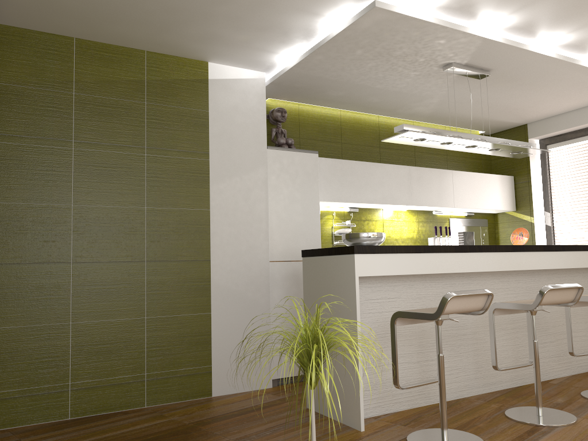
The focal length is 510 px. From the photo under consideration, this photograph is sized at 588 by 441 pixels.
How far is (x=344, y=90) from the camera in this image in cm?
483

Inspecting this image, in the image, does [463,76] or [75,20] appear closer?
[75,20]

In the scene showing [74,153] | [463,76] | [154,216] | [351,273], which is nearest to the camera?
[351,273]

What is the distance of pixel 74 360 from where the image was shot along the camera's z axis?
358 centimetres

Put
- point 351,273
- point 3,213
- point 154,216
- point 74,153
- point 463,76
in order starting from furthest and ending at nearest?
1. point 463,76
2. point 154,216
3. point 74,153
4. point 3,213
5. point 351,273

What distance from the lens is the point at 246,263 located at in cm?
430

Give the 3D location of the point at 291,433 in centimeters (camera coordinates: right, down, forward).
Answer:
(-1, 130, 310)

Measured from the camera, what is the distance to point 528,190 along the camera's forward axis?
20.2 feet

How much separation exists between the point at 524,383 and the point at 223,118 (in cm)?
333

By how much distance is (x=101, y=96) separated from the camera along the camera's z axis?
12.6 feet

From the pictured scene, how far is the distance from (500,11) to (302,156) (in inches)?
77.3

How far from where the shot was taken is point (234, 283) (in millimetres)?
4228

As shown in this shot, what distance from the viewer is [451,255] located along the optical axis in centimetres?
361

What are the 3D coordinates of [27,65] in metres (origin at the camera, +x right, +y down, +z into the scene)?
(-1.89, -1.10, 3.61)

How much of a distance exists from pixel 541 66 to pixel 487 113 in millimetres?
1341

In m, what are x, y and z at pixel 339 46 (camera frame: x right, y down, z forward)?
(0.35, -1.32, 3.86)

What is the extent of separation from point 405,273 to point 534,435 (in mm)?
1189

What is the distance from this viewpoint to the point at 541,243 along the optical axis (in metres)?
6.11

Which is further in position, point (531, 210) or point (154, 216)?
point (531, 210)

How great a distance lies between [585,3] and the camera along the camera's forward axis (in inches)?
137

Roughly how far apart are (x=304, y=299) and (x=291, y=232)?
3.10 ft

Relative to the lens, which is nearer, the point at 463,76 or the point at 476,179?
the point at 463,76

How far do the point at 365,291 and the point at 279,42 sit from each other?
6.65ft
